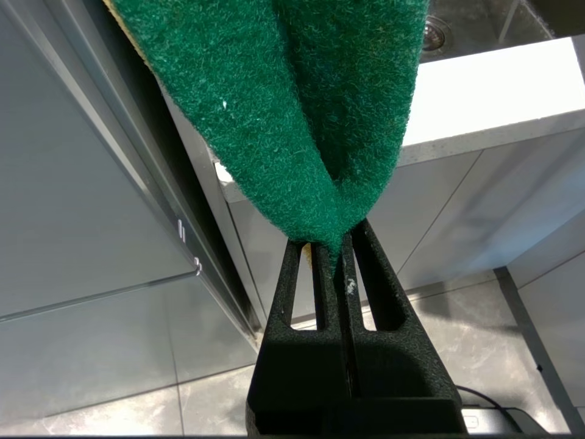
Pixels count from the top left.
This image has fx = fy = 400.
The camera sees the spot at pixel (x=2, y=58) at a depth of 17 centimeters.
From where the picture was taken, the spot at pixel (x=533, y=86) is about 43 centimeters away.
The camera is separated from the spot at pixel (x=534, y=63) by 45 centimeters.
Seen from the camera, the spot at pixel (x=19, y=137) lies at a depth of 21 centimeters.
